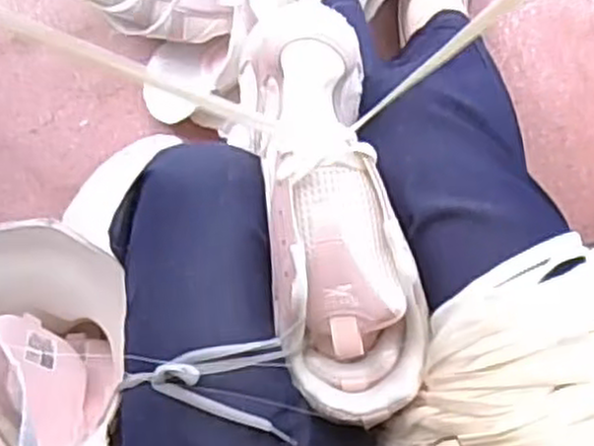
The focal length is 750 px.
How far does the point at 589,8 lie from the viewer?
0.893 meters

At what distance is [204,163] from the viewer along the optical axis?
46.1 cm

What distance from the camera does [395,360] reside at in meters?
0.448

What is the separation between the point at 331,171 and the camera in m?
0.426

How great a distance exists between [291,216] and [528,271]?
0.135 m

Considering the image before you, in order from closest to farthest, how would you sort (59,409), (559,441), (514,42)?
1. (559,441)
2. (59,409)
3. (514,42)

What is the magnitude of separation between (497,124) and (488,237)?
0.101m

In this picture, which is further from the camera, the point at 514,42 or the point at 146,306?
the point at 514,42

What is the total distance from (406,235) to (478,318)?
63 millimetres

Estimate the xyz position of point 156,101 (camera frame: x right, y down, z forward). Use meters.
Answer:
(-0.173, -0.149, 0.927)

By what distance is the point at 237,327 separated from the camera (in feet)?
1.413

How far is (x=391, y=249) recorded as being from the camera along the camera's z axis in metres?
0.422

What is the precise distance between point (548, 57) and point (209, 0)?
0.399m

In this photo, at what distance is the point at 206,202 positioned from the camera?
447 mm

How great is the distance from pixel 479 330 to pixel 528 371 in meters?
0.033

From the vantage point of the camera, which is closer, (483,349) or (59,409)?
(483,349)

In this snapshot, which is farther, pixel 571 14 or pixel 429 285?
pixel 571 14

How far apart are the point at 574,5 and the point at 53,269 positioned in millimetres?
681

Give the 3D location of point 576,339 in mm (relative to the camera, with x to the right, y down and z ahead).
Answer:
(149, 62, 404)

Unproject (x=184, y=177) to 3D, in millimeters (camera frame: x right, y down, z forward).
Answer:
(-68, -28, 459)

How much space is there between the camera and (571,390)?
392 mm

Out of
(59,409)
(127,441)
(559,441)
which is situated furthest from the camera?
(59,409)

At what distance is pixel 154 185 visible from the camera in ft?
1.543
